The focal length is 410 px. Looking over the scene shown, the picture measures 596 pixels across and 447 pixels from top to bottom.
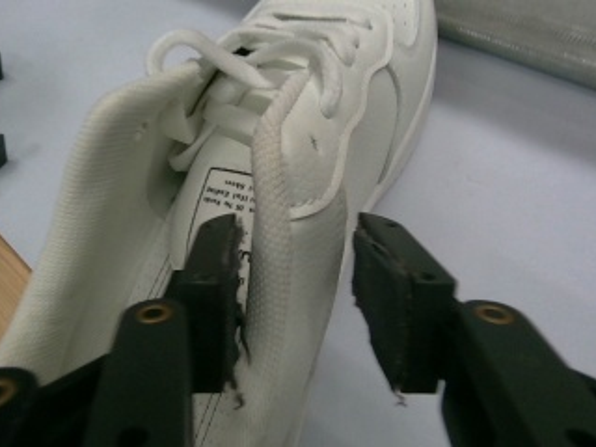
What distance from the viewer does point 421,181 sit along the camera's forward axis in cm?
19.7

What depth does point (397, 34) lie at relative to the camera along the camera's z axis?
152mm

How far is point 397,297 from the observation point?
78 mm

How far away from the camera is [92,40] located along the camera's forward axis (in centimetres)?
27.6

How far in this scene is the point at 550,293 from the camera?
16.8 centimetres

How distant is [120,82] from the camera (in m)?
0.253

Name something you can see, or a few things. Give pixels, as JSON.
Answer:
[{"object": "loose laces", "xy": [293, 47]}]

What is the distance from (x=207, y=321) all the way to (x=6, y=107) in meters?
0.276

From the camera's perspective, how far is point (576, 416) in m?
0.051

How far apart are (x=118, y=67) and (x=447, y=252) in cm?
23.1

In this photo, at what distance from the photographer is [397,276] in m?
0.079

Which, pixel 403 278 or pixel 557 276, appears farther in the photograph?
pixel 557 276

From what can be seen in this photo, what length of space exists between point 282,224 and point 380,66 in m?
0.077

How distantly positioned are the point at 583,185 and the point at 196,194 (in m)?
0.169

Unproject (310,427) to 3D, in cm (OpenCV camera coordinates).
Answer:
(0.4, 7.8, 15.4)

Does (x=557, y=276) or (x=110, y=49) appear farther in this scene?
(x=110, y=49)

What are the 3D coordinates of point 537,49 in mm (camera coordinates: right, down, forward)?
(122, -89, 217)

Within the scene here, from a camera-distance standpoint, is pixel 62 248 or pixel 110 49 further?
pixel 110 49
